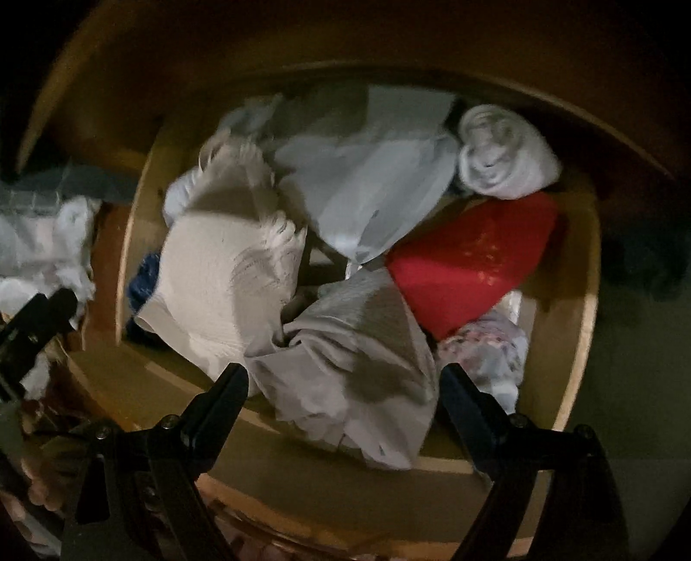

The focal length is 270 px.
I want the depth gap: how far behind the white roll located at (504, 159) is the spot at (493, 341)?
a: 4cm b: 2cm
a
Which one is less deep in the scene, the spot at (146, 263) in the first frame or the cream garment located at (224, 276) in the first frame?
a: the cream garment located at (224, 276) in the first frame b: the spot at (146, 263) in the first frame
a
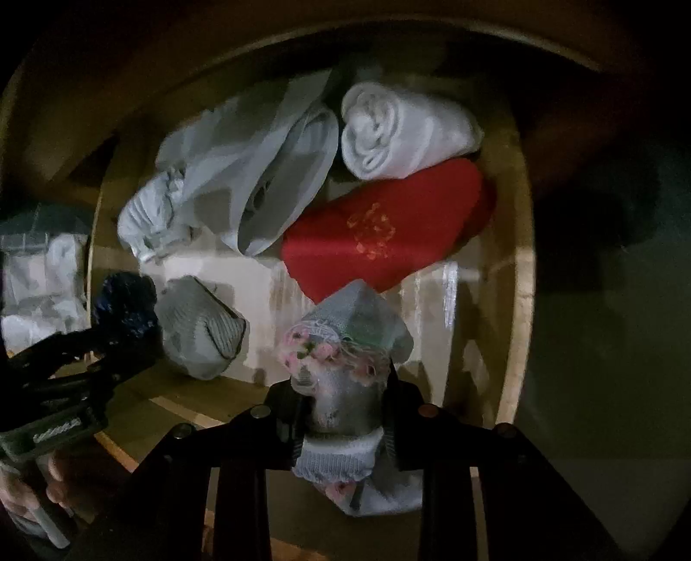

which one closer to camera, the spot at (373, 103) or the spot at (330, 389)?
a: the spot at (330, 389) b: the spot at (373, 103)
a
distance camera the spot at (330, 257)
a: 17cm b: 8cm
a
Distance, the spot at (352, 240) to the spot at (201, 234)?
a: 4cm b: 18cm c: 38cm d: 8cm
b
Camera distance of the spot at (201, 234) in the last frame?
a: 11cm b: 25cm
b
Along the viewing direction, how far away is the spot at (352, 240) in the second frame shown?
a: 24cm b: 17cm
b
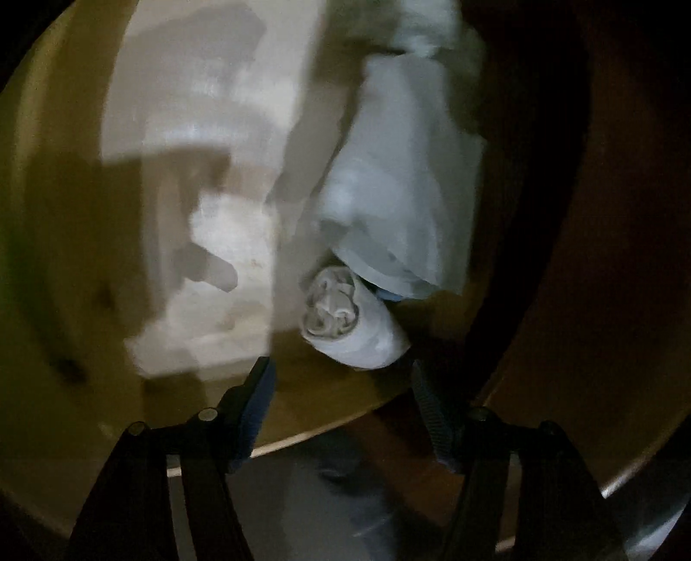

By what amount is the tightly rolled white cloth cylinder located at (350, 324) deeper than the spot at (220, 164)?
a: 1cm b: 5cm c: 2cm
b
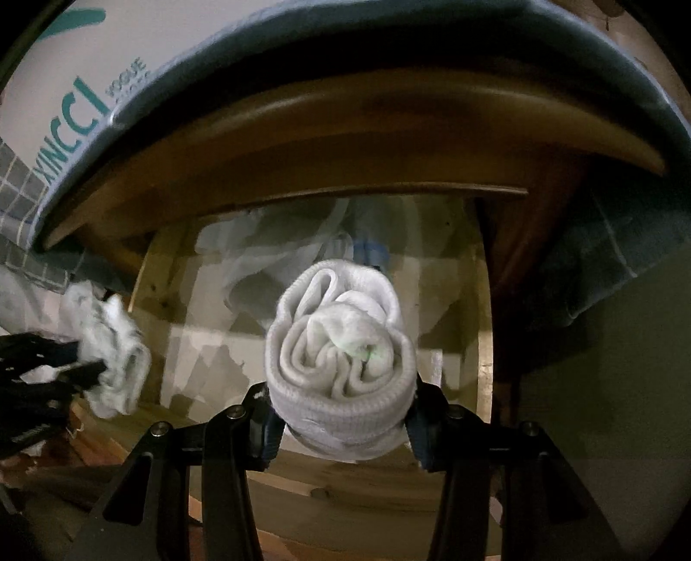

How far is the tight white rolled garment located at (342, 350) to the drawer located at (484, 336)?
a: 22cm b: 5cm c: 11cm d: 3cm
c
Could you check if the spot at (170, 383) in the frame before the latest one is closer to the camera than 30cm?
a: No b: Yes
b
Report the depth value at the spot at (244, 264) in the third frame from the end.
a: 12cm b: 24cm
b
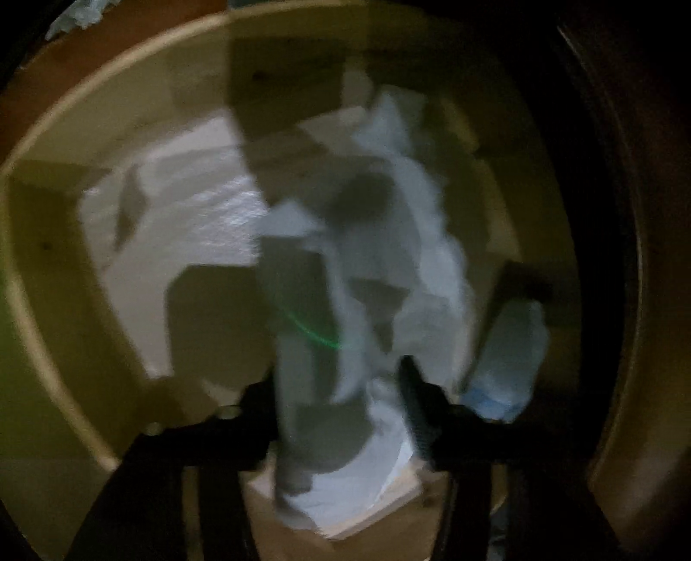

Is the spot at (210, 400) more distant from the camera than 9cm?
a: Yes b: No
a
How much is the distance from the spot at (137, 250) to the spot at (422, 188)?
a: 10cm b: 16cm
b
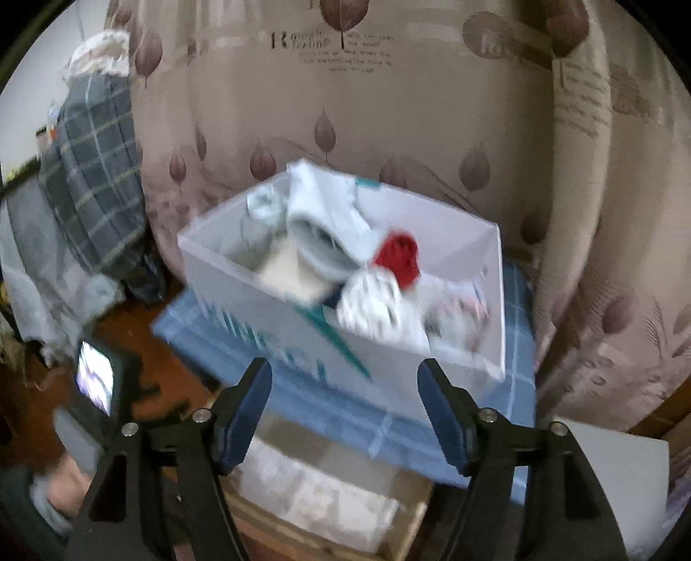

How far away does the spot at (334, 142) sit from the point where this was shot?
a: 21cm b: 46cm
b
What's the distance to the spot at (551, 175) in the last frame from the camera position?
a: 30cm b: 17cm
a
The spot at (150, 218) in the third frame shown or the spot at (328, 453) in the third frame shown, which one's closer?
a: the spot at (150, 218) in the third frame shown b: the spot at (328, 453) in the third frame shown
a
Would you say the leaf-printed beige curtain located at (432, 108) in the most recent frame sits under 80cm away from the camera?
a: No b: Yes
b
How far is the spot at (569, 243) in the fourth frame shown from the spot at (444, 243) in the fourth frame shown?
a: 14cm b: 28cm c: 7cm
a
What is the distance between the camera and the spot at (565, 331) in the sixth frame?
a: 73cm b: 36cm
b
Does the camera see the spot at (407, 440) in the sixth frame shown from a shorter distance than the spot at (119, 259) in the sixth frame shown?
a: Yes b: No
a
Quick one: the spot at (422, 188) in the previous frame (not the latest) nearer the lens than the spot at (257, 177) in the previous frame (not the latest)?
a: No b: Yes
a
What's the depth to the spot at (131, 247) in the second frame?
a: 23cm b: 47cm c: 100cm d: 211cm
a
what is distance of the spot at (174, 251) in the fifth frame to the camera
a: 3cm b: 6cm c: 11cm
c
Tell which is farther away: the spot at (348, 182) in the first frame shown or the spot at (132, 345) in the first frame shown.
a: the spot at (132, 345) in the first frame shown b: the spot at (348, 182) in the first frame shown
a
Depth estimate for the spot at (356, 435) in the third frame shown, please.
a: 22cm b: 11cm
a
